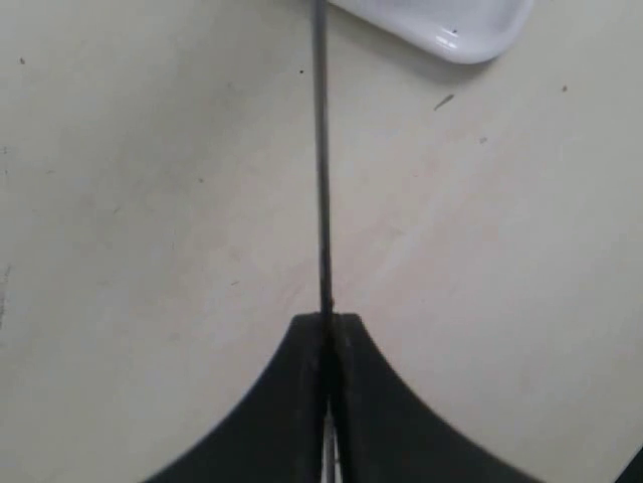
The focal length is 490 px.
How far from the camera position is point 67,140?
0.955 feet

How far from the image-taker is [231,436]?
69 mm

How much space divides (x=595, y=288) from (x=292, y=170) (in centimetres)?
18.9

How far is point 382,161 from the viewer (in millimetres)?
290

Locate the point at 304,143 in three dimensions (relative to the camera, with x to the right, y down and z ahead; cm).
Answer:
(-0.8, -4.4, 29.0)

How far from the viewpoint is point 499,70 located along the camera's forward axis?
0.941 ft

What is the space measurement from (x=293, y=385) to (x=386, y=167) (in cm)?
21.9

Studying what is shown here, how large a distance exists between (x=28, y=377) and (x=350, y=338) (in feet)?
0.898

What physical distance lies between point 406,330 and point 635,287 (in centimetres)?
13.5

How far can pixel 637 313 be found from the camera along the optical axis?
0.959 feet

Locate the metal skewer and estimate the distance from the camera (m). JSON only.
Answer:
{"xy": [322, 181], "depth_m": 0.290}

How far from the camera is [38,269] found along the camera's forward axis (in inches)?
11.59

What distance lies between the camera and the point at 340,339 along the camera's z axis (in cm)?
10.0

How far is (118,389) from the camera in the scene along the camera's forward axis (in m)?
0.296

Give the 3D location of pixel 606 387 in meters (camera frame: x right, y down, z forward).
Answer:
(0.169, 0.099, 0.294)
